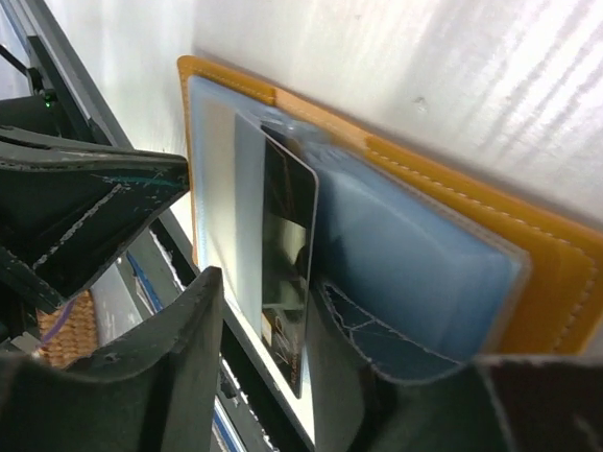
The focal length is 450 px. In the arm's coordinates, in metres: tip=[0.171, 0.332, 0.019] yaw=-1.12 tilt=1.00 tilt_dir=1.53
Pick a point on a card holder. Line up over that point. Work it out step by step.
Card holder: at (577, 258)
Going straight down, the gripper lands at: (262, 274)
Error right in the image: about 0.080 m
Error up in the image: about 0.042 m
Image right, in the arm's axes = (cos(yaw), sin(yaw)) = (cos(-1.12), sin(-1.12)) = (0.436, -0.900)
Image up, in the arm's axes = (-sin(yaw), cos(yaw)) = (0.900, 0.436)
Move = error right * image right + error up * image up = 0.080 * (0.436, -0.900) + 0.042 * (0.900, 0.436) = (0.073, -0.054) m
Target = tip + move = (0.171, 0.332) + (0.073, -0.054) = (0.244, 0.278) m
Length of the move = sqrt(0.073^2 + (-0.054)^2) = 0.091 m
Already lined up (within 0.02 m)? 0.091 >= 0.02, so no
